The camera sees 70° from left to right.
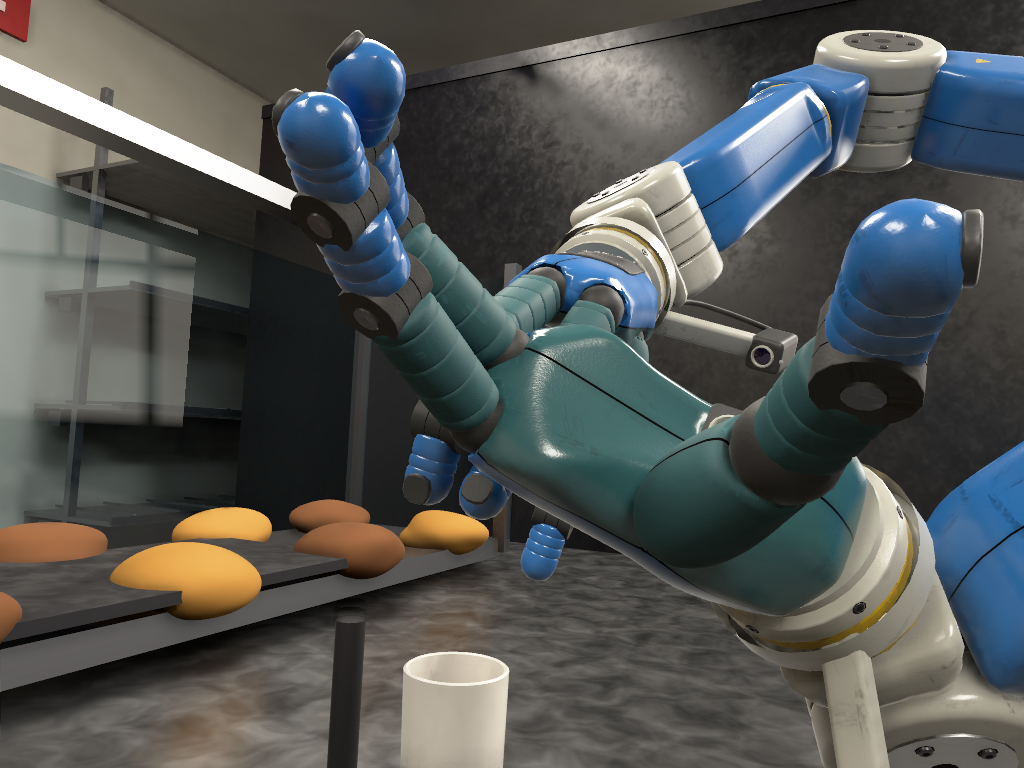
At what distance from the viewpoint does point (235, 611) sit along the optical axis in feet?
3.152

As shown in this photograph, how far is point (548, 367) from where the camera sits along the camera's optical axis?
0.630ft

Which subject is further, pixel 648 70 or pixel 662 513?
pixel 648 70

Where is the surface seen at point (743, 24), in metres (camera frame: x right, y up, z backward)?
(0.765, 1.189, -2.420)

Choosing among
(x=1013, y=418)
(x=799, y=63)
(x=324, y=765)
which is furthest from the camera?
(x=799, y=63)

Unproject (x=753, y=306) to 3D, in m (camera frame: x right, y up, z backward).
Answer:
(0.767, 0.246, -2.326)

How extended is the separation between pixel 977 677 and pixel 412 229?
0.676 ft

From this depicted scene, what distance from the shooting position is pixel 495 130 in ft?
9.180

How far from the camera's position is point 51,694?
76.5cm

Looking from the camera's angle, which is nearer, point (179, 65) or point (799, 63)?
point (799, 63)

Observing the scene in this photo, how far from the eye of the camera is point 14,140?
3.034 m

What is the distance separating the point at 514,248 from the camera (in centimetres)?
271.7

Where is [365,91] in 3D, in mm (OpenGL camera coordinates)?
(-27, 54, -136)

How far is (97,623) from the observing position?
0.805 meters

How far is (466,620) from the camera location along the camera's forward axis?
3.787 feet

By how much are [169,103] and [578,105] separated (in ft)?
7.466

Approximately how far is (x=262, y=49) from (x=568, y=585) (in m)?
3.383

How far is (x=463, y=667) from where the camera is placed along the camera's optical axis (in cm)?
66.4

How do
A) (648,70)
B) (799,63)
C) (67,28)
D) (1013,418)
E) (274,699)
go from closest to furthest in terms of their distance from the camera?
(274,699), (1013,418), (799,63), (648,70), (67,28)

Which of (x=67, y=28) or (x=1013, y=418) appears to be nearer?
(x=1013, y=418)

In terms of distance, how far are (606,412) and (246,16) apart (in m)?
3.892

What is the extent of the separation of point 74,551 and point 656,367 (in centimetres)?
181.2

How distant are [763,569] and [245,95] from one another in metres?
4.597
